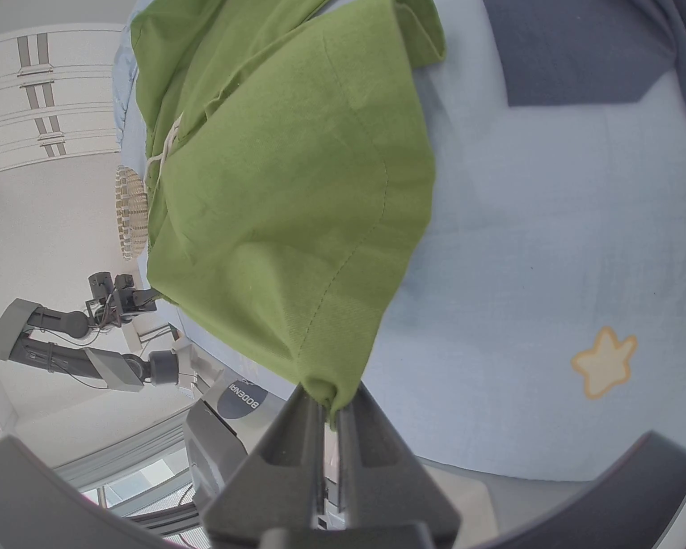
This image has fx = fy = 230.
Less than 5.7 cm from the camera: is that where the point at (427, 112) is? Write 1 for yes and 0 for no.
0

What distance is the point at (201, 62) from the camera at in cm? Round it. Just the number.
16

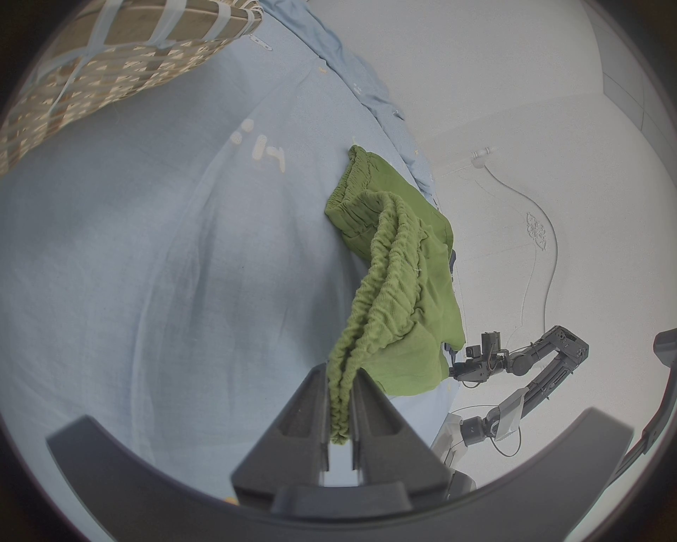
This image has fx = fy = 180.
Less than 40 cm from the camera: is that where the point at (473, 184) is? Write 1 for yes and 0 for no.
0

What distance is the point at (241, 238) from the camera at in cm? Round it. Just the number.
10

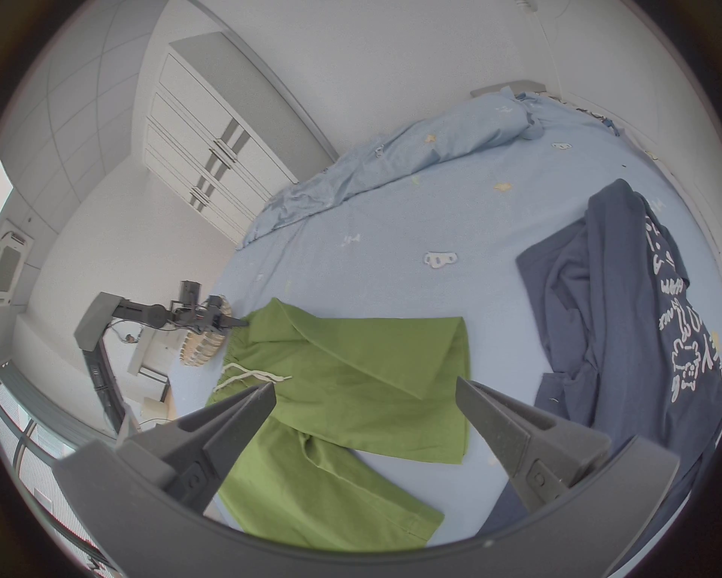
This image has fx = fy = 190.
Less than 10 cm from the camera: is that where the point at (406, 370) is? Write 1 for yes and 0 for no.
0

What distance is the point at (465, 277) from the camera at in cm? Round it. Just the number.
24

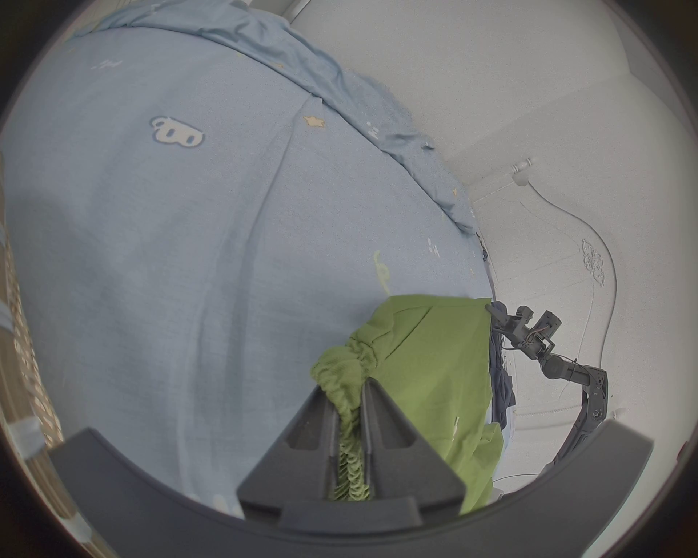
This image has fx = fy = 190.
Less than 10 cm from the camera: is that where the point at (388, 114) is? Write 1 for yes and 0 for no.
0

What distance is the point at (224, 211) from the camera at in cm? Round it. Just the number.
11

